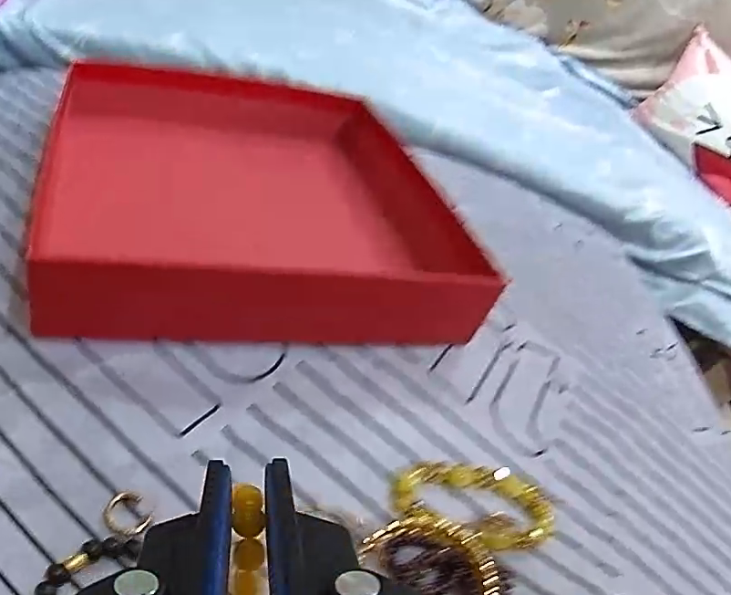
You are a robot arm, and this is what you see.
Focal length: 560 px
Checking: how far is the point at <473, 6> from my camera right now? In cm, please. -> I'd estimate 121.0 centimetres.
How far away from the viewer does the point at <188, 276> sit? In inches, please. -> The point at <188, 276> sits about 8.9 inches away.
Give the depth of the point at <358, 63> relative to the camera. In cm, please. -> That's 59.2 centimetres.
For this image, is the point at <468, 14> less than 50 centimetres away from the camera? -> No
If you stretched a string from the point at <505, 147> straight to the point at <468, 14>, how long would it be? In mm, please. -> It's about 733 millimetres.
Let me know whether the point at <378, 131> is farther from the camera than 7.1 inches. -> Yes
